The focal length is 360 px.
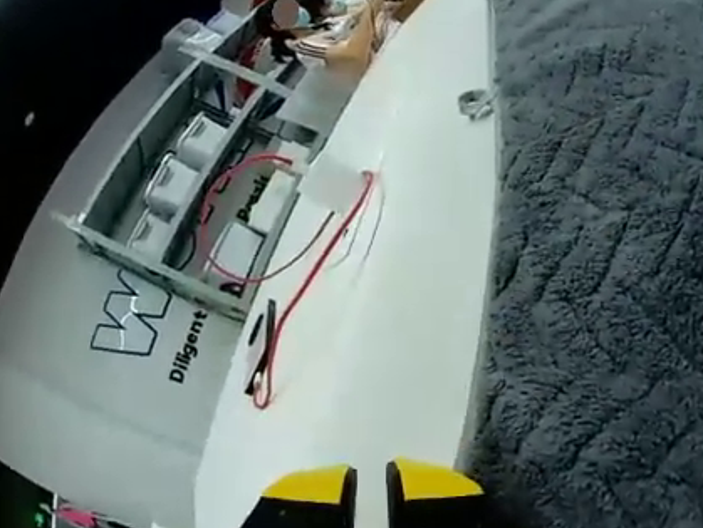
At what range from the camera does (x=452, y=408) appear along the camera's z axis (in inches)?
4.36

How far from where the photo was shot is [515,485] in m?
0.07

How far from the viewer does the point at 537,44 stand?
6.35 inches

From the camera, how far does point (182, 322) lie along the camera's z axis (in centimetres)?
224.6

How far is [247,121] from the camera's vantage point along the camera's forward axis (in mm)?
2518

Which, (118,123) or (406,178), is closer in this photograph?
(406,178)

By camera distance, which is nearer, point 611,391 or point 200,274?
point 611,391

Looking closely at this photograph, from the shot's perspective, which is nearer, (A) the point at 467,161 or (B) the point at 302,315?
(A) the point at 467,161

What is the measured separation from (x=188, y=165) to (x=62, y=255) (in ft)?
3.89

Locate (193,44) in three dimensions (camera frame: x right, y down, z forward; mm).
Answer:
(-1209, -1726, 2153)

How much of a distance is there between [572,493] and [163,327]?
2.54 metres

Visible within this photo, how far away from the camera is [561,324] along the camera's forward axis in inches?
3.30

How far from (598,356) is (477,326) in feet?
0.18

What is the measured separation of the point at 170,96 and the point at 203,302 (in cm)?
148.0

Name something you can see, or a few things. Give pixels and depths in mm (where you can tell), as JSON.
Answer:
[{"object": "red cable", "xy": [316, 267]}, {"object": "grey towel", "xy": [663, 242], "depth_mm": 62}, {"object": "small white box", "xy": [333, 186], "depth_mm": 356}, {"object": "white bench", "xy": [376, 326], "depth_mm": 196}]

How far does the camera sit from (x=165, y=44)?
2136 mm

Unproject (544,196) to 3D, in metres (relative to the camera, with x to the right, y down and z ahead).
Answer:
(0.068, -0.026, 0.112)

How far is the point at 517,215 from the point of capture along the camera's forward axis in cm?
12.2
